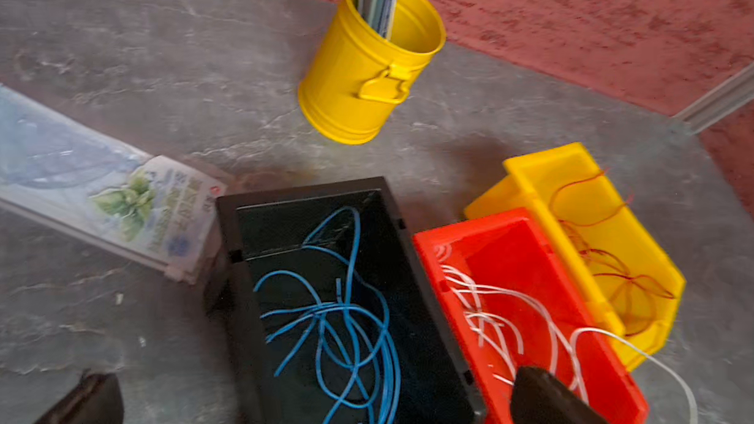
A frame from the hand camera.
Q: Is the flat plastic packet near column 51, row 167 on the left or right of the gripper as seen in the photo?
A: left
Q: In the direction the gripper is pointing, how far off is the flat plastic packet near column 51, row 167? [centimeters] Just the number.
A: 18.6
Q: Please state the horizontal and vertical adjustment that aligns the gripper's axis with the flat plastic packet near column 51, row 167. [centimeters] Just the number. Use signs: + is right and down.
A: -18.0, 4.5
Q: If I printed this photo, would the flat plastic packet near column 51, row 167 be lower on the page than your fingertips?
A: no
